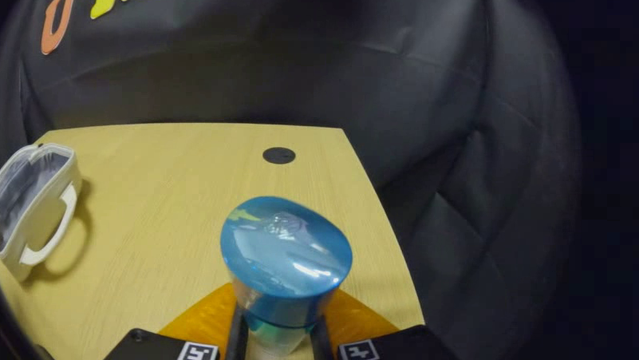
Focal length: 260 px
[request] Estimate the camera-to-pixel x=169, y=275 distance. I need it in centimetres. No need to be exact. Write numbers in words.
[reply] twenty centimetres
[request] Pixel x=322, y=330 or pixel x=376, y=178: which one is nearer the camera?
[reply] pixel x=322, y=330
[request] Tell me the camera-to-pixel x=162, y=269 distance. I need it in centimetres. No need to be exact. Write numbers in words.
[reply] twenty-one centimetres
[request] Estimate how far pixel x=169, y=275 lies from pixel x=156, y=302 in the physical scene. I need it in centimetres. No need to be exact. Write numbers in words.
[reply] four centimetres
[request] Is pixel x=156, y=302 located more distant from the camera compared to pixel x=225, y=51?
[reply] no
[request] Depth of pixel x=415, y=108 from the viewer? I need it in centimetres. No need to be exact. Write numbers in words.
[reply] fifty-six centimetres
